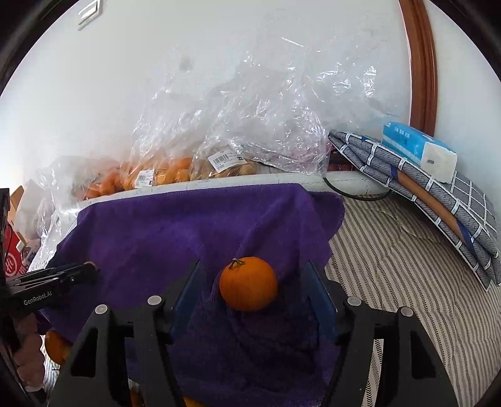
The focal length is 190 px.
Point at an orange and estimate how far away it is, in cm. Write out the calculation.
Pixel: (248, 283)
Endpoints: (217, 284), (278, 284)
Apparent span = 278 - 217 = 61 px
Physical span ≈ 4.4 cm
Depth = focal length × physical span / apparent span = 190 × 4.4 / 61 = 13.7 cm
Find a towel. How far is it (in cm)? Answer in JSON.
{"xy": [188, 235], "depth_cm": 20.8}
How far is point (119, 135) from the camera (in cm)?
33.9
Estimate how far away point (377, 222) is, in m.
0.20
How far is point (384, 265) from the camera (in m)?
0.16
